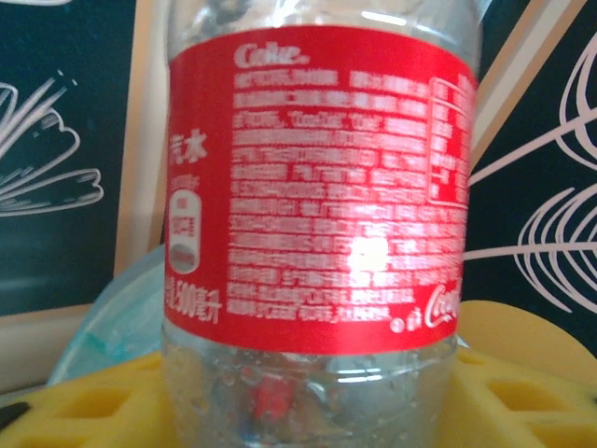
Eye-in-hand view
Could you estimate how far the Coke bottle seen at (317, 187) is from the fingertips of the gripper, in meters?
about 0.054 m

